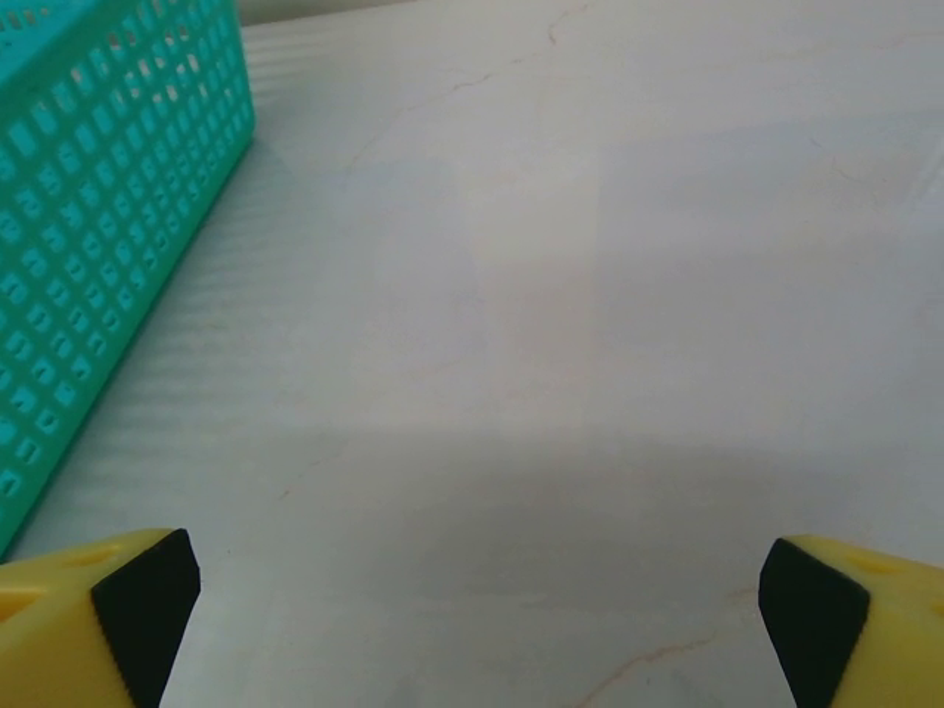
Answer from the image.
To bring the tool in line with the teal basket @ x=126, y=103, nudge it left.
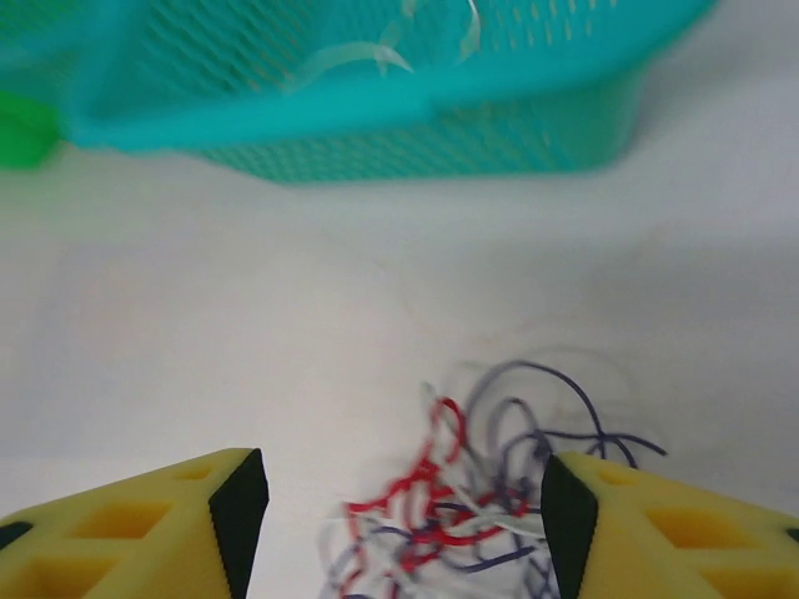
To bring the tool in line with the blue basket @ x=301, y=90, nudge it left.
